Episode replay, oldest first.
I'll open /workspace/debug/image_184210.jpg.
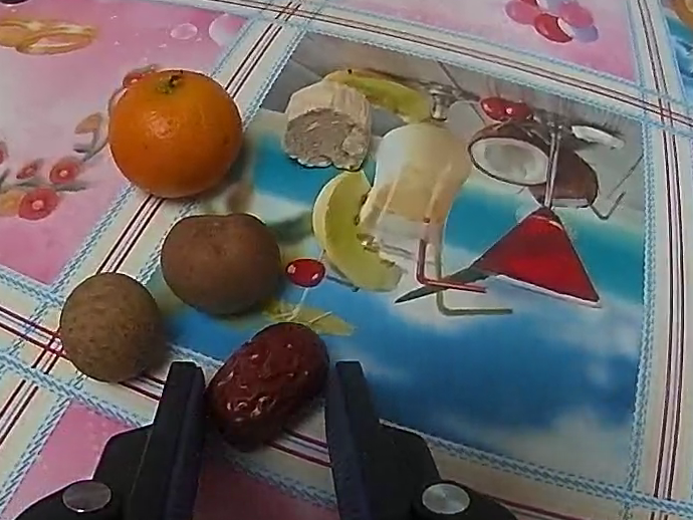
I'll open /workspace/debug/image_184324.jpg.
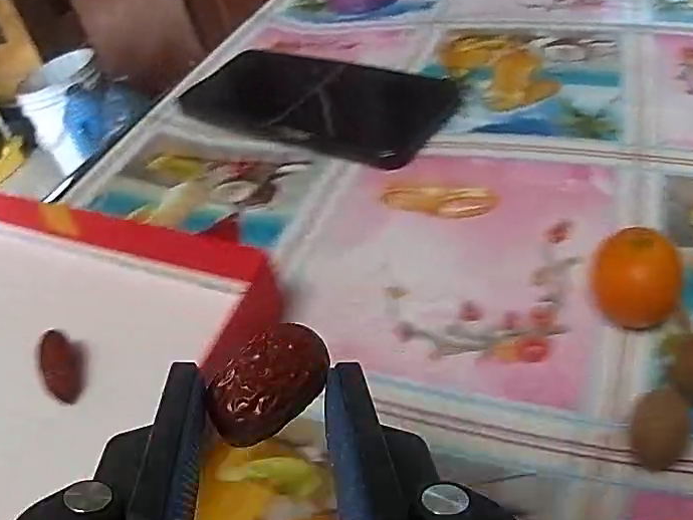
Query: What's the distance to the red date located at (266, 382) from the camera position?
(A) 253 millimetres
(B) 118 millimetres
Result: (B) 118 millimetres
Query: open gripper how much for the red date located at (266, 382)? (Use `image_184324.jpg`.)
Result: 18 millimetres
